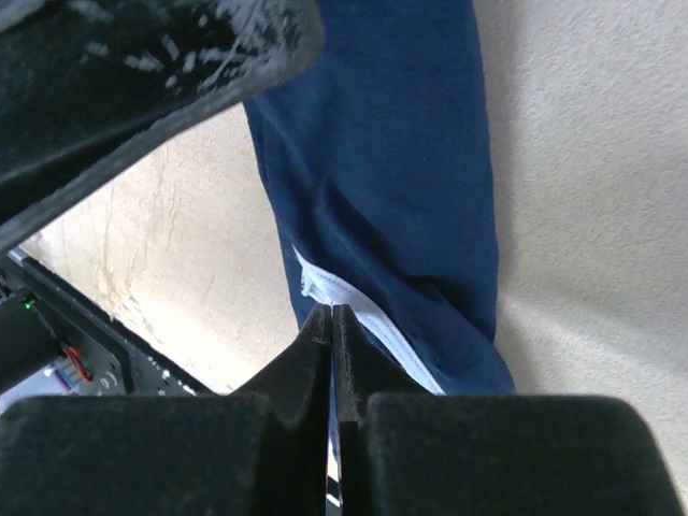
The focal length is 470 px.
From where this photo was taken, how far away is the spot at column 434, row 155?
(a) 13.0 centimeters (b) 7.0 centimeters
(a)

The spot at column 87, row 249: how much farther than the spot at column 275, row 118?
(a) 24.1 centimeters (b) 36.2 centimeters (c) 54.4 centimeters (d) 16.1 centimeters
(d)

Does the spot at column 376, row 120 appear closer to the camera than the spot at column 152, row 327 in this picture?
(a) No (b) Yes
(b)

Of the two, the spot at column 354, row 175 and the spot at column 227, row 212, which is closest to the camera?
(a) the spot at column 354, row 175 (b) the spot at column 227, row 212
(a)

The spot at column 434, row 155 and the spot at column 275, row 118: distance?
(a) 5.2 centimeters (b) 2.6 centimeters
(a)

Quick check: how far is the spot at column 87, row 249 from the spot at column 227, row 212?
(a) 8.0 centimeters (b) 61.7 centimeters (c) 15.7 centimeters (d) 31.2 centimeters
(c)

